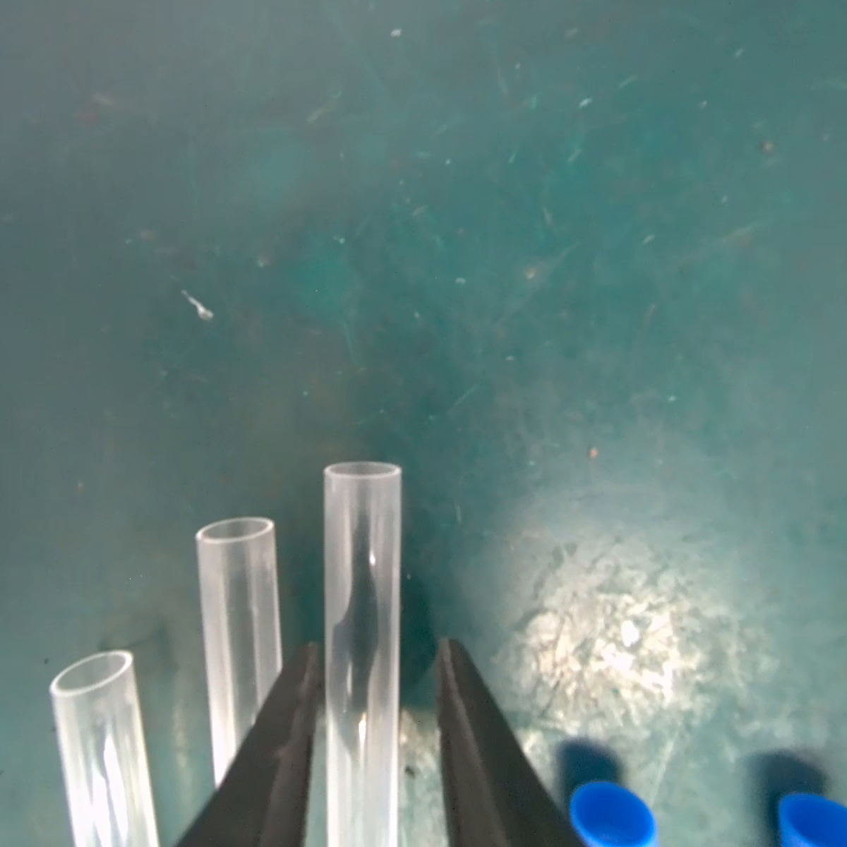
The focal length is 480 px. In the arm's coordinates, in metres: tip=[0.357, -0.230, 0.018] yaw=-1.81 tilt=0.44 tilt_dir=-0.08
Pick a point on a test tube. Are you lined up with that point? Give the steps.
Test tube: at (363, 486)
Going straight down, the gripper lands at: (378, 680)
Offset right in the picture ~ -0.003 m
Offset up in the picture ~ 0.036 m
Picture right, in the arm's axes = (cos(yaw), sin(yaw)) = (cos(-1.81), sin(-1.81)) = (-0.237, -0.972)
Picture up, in the arm's axes = (-sin(yaw), cos(yaw)) = (0.972, -0.237)
Move = offset right * picture right + offset up * picture up = -0.003 * (-0.237, -0.972) + 0.036 * (0.972, -0.237) = (0.036, -0.006) m
Target = tip + move = (0.357, -0.230) + (0.036, -0.006) = (0.393, -0.236) m
Length of the move = sqrt(0.036**2 + (-0.006)**2) = 0.036 m
Lined up (within 0.02 m)? 0.036 >= 0.02, so no
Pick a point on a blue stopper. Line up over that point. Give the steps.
Blue stopper: at (819, 821)
Going straight down, the gripper lands at: (378, 680)
Offset right in the picture ~ 0.084 m
Offset up in the picture ~ -0.022 m
Picture right, in the arm's axes = (cos(yaw), sin(yaw)) = (cos(-1.81), sin(-1.81)) = (-0.237, -0.972)
Picture up, in the arm's axes = (-sin(yaw), cos(yaw)) = (0.972, -0.237)
Move = offset right * picture right + offset up * picture up = 0.084 * (-0.237, -0.972) + (-0.022) * (0.972, -0.237) = (-0.041, -0.076) m
Target = tip + move = (0.357, -0.230) + (-0.041, -0.076) = (0.316, -0.306) m
Length of the move = sqrt((-0.041)**2 + (-0.076)**2) = 0.086 m
Lined up to begin with (within 0.02 m)? 0.086 >= 0.02, so no
